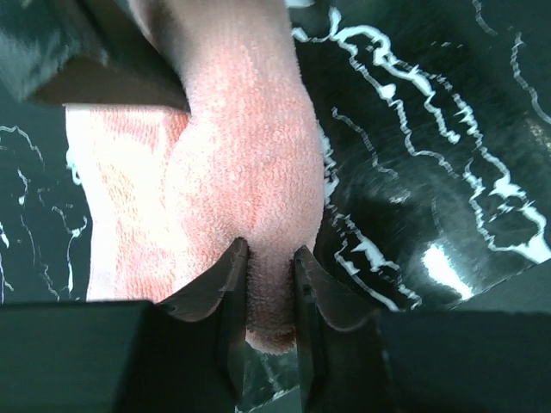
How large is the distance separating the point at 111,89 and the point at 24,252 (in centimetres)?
20.4

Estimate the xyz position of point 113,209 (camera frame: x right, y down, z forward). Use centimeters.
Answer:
(-9.3, 0.0, 18.9)

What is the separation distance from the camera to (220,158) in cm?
13.0

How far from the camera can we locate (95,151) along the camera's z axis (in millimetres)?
190

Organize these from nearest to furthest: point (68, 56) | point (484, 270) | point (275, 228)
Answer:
point (68, 56) < point (275, 228) < point (484, 270)

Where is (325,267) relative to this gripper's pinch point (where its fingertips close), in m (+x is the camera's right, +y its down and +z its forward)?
(0.027, 0.010, 0.021)

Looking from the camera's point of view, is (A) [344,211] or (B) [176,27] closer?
(B) [176,27]

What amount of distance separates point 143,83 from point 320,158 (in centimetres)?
7.1

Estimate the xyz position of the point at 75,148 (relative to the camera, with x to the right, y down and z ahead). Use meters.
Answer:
(-0.119, -0.036, 0.196)

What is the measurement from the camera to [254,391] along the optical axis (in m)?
0.180

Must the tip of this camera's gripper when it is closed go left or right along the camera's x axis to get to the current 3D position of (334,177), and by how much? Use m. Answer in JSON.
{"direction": "right", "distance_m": 0.031}

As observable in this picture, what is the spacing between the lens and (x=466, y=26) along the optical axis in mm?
154

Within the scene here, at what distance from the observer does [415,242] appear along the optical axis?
158 millimetres

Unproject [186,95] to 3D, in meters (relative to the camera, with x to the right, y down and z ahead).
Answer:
(-0.036, -0.046, 0.133)

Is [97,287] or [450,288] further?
[97,287]

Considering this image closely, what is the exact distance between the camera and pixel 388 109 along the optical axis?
6.45 inches

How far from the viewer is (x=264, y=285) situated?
12.6 centimetres

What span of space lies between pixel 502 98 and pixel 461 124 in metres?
0.020

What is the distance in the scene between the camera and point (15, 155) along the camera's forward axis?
0.804ft

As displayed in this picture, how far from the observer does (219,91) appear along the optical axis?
128mm

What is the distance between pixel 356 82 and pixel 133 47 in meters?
0.109

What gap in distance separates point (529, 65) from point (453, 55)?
0.102 feet

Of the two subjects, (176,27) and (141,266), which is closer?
(176,27)

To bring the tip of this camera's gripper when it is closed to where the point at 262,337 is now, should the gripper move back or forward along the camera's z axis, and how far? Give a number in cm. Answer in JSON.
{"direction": "back", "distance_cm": 1.9}

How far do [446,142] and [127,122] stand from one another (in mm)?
164

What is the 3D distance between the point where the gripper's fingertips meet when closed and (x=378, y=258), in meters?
0.053

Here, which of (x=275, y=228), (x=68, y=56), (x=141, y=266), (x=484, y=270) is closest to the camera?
(x=68, y=56)
